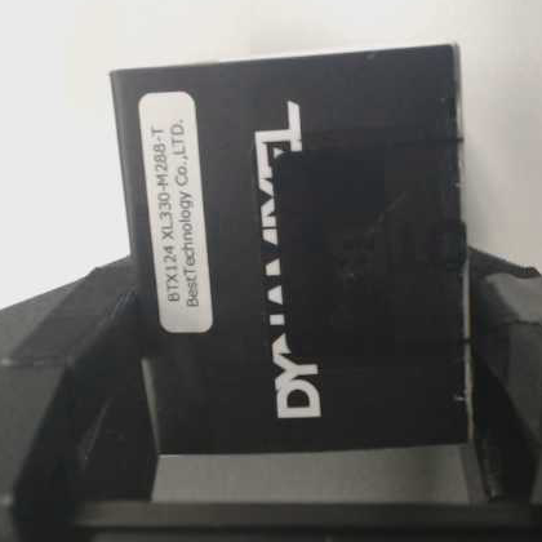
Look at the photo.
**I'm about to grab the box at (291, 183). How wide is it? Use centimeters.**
About 4.7 cm.

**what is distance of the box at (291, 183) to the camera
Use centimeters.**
Roughly 11.6 cm from the viewpoint.

